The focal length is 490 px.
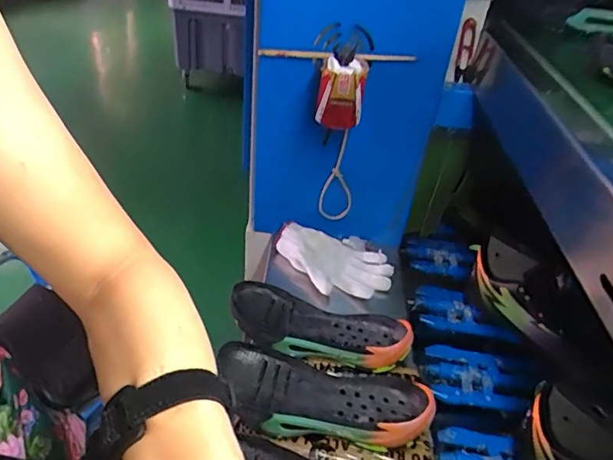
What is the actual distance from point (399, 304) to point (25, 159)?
2.263 ft

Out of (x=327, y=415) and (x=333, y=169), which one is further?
(x=333, y=169)

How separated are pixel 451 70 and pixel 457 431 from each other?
20.69 inches

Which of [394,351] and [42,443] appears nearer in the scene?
[42,443]

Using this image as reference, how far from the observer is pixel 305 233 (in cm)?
86.8

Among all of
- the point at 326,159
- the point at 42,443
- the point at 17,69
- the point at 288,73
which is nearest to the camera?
the point at 17,69

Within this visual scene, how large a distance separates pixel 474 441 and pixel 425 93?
523 millimetres

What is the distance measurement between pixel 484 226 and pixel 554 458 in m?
0.443

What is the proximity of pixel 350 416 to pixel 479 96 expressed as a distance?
476 millimetres

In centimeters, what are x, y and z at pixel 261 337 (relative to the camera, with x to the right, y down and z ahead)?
(-6.3, 14.9, 68.1)

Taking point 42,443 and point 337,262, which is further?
point 337,262

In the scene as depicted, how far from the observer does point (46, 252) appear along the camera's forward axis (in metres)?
0.281

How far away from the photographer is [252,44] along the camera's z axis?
784 mm

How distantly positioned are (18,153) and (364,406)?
0.514 meters

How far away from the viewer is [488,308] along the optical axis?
82.0 centimetres

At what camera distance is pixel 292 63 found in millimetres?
751

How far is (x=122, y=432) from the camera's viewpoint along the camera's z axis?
25.0 centimetres

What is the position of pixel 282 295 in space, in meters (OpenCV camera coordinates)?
(-0.038, 0.101, 0.759)

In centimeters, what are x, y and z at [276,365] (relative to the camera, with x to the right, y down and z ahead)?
(-4.1, 18.3, 66.2)

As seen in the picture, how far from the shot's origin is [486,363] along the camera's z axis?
761 mm

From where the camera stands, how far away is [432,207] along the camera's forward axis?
101.7 centimetres

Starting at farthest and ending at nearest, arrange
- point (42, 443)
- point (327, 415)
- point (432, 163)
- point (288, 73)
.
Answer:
point (432, 163), point (288, 73), point (327, 415), point (42, 443)

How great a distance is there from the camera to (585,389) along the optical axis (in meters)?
0.688
